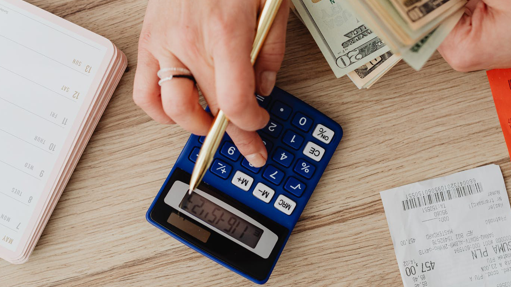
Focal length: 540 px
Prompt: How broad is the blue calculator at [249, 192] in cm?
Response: 8.5 cm.

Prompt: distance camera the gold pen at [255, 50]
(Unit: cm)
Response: 30.1 cm.

